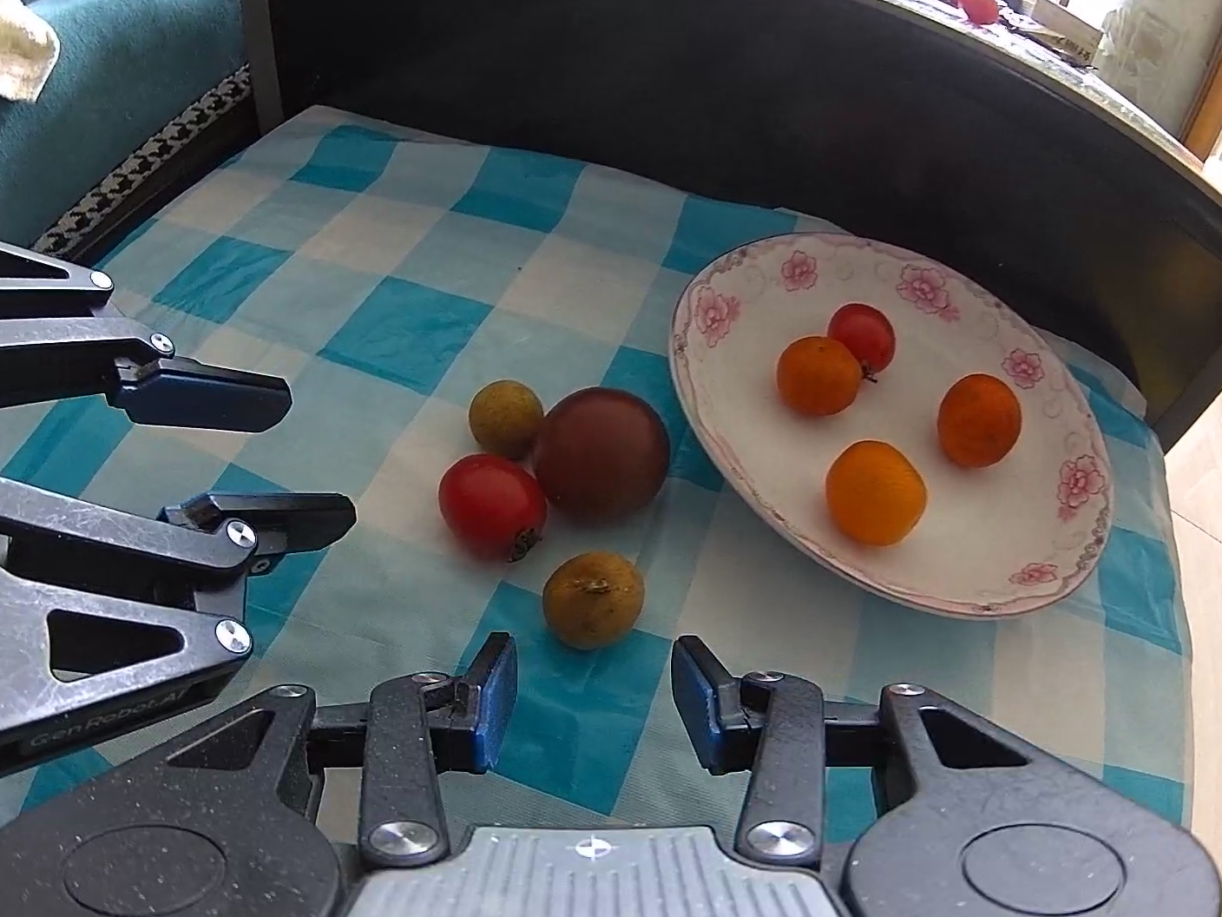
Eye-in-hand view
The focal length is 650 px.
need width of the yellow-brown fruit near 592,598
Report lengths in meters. approx. 0.029 m
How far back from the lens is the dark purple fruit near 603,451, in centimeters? approx. 18.1 cm
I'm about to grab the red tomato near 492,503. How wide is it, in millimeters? approx. 34 mm
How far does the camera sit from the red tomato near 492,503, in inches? approx. 7.0 in
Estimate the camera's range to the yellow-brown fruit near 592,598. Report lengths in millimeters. approx. 164 mm
